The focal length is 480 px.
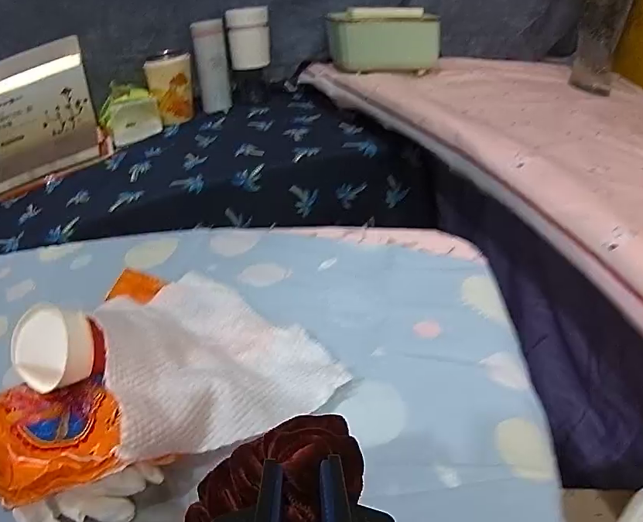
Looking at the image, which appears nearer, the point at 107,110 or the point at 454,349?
the point at 454,349

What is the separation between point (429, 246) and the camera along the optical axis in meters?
0.44

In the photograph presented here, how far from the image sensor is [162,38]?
829 millimetres

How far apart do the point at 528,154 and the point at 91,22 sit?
784 mm

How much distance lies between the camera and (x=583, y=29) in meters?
0.84

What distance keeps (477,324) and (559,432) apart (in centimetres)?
44.1

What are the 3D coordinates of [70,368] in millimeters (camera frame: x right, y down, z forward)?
(-136, 53, 229)

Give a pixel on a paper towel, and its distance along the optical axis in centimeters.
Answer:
(216, 371), 26.3 centimeters

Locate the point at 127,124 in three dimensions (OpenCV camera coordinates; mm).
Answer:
(-341, -258, 793)

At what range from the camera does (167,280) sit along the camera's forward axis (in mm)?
400

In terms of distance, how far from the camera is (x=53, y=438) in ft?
0.72

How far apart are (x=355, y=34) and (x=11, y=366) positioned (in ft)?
2.39

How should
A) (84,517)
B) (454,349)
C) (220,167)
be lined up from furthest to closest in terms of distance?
(220,167), (454,349), (84,517)

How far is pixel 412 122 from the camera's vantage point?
63.0 centimetres

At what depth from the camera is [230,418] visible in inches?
9.50

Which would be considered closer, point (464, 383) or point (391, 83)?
point (464, 383)

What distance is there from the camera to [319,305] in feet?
1.20

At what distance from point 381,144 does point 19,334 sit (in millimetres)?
598
